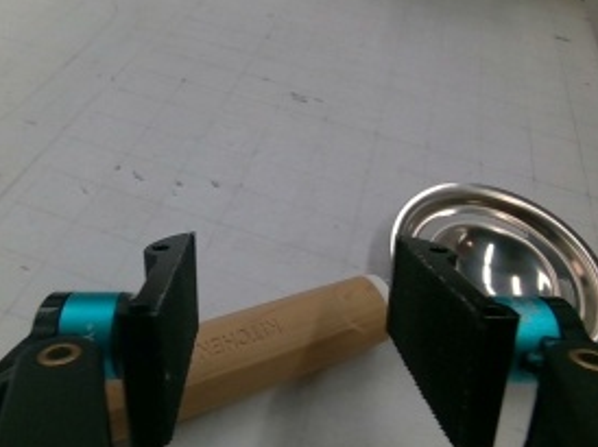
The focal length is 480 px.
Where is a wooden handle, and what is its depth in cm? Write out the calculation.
Location: (284, 339)
Opposite edges: (264, 304), (291, 378)
Apparent span = √((291 − 264)² + (378 − 304)²) = 79 px
Physical span ≈ 2.1 cm
Distance = focal length × physical span ÷ apparent span = 480 × 2.1 ÷ 79 = 12.8 cm
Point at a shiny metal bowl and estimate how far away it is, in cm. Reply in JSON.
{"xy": [522, 254], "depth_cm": 17.2}
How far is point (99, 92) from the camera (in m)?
0.21
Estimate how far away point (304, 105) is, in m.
0.23
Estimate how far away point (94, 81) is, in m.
0.22
